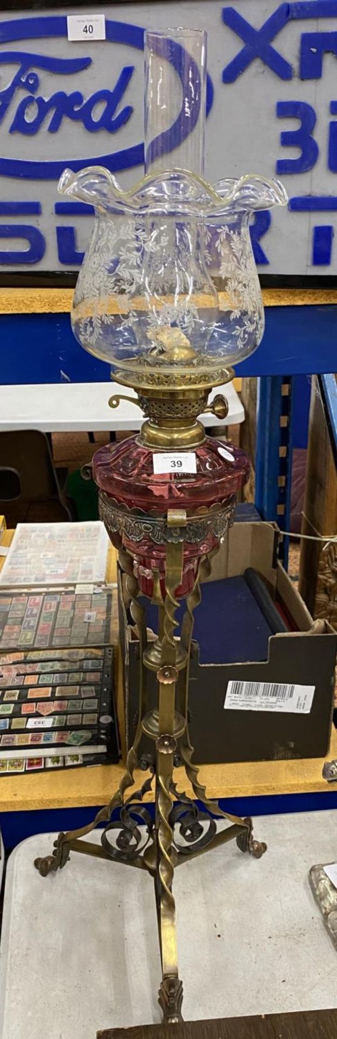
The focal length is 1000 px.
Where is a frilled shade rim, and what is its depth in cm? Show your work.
Position in the image: (173, 194)
Edge pixels: (58, 189), (287, 197)
Span in the image = √((287 - 58)² + (197 - 189)²) = 229 px
Physical span ≈ 18.9 cm
Distance = focal length · physical span / span in the image = 1000 · 18.9 / 229 = 82.5 cm
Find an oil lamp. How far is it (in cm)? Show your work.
Position in the image: (166, 473)
Edge pixels: (166, 1018), (174, 29)
Span in the image = √((174 - 166)² + (1018 - 29)²) = 989 px
Physical span ≈ 86.7 cm
Distance = focal length · physical span / span in the image = 1000 · 86.7 / 989 = 87.7 cm
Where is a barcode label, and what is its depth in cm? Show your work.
Position in the image: (269, 696)
Edge pixels: (226, 695), (312, 698)
Span in the image = √((312 - 226)² + (698 - 695)²) = 86 px
Physical span ≈ 9.8 cm
Distance = focal length · physical span / span in the image = 1000 · 9.8 / 86 = 114.0 cm
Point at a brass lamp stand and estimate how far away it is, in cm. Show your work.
Position in the image: (170, 703)
Edge pixels: (164, 1015), (170, 392)
Span in the image = √((170 - 164)² + (1015 - 392)²) = 623 px
Physical span ≈ 61.9 cm
Distance = focal length · physical span / span in the image = 1000 · 61.9 / 623 = 99.4 cm
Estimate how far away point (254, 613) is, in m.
1.299
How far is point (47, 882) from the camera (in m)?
1.132
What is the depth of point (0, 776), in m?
1.176
